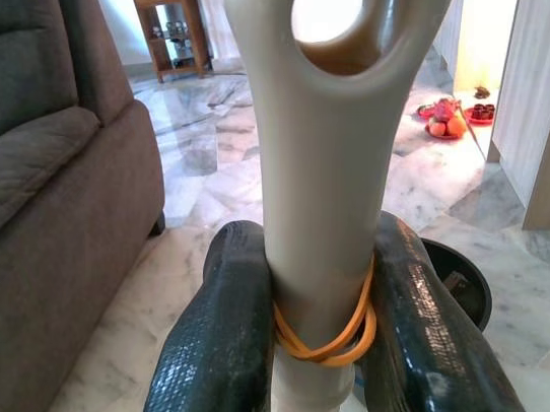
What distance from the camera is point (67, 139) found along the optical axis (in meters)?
0.893

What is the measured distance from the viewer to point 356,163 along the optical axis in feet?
0.202

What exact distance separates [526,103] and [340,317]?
4.236ft

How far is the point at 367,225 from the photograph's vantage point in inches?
2.73

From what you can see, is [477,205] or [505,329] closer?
[505,329]

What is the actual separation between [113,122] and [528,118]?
3.600ft

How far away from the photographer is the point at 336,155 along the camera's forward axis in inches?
2.37

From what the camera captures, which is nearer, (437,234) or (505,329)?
(505,329)

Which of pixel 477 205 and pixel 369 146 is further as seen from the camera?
pixel 477 205

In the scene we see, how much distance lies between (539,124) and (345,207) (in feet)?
3.935

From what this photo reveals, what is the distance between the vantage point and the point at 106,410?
2.964 ft

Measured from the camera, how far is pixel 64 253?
86.7 centimetres

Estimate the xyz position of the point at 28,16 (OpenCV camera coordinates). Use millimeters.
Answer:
(-514, -395, 880)

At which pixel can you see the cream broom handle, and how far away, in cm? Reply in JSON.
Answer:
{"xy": [326, 218], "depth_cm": 6.5}

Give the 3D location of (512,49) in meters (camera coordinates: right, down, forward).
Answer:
(0.713, -0.470, 1.233)

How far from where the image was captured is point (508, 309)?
947 millimetres

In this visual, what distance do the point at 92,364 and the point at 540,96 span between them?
4.275 ft

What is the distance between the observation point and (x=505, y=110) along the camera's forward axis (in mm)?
1275
